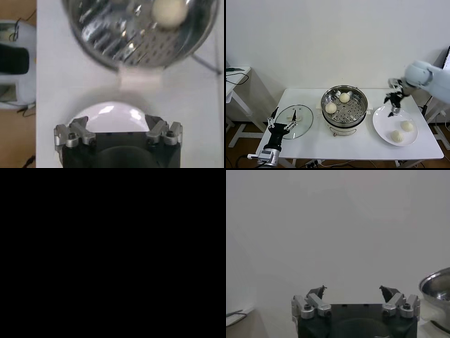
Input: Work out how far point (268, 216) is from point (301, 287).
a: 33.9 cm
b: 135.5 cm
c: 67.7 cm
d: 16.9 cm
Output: a
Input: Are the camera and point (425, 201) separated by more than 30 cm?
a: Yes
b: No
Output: a
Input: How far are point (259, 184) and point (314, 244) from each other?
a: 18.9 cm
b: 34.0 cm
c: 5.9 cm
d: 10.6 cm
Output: b
